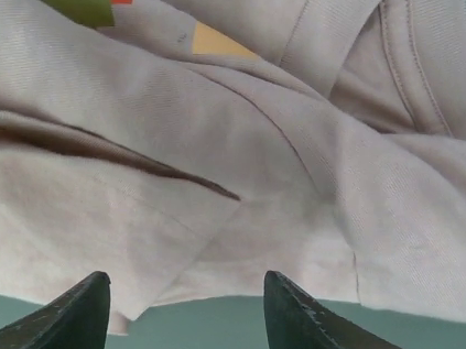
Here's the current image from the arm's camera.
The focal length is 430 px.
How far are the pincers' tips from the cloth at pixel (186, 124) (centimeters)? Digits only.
5.3
